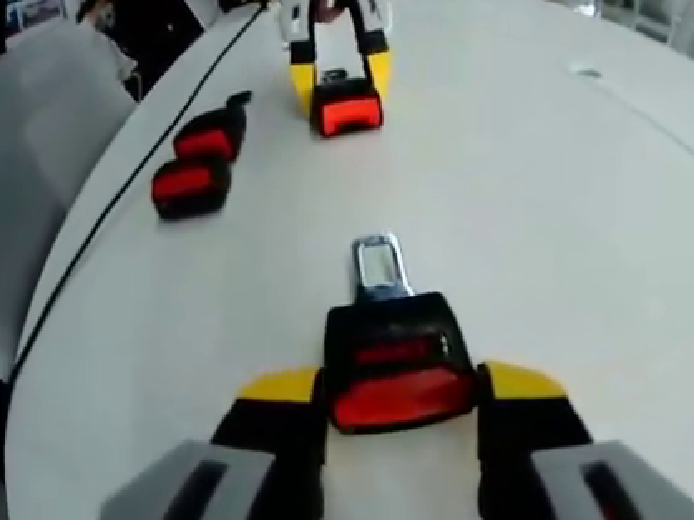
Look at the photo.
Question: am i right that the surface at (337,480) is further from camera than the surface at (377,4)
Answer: No

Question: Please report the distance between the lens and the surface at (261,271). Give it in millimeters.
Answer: 177

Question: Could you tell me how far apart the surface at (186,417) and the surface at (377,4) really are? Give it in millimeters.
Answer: 307

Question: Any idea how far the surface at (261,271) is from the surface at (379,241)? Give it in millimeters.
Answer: 62

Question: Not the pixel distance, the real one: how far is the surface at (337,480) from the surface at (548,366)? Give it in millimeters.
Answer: 93

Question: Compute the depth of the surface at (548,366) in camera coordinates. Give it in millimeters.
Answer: 122

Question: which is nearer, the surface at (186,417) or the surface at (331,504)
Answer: surface at (331,504)

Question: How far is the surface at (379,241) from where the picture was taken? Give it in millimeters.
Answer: 170

